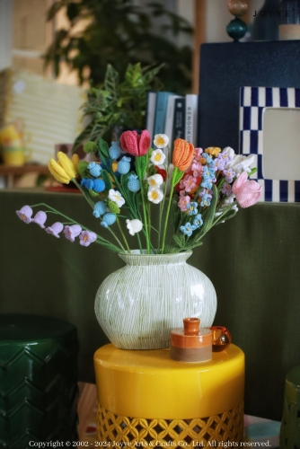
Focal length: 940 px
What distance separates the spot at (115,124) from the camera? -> 2541 mm
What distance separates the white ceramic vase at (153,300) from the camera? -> 1975 mm
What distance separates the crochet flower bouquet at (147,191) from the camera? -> 1989 mm
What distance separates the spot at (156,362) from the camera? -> 1939 mm
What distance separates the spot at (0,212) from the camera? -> 2545 mm
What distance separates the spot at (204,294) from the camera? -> 2002 mm
